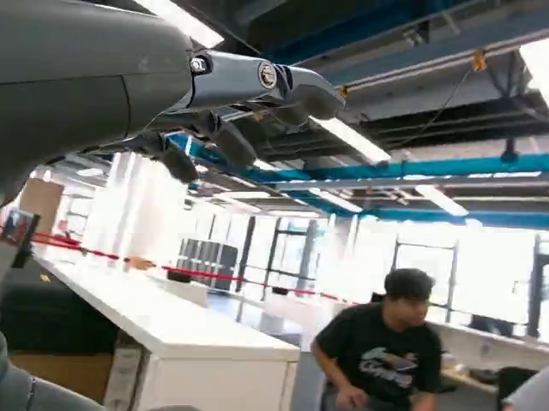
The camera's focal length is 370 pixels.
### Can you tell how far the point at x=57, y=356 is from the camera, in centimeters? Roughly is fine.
approx. 62 centimeters

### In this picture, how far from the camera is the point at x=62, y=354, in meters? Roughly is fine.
approx. 0.62 meters

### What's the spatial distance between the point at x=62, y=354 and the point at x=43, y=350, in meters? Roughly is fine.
approx. 0.03 meters

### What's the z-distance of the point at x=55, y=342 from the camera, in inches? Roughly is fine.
approx. 24 inches

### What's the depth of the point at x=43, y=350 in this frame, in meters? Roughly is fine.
approx. 0.61 meters

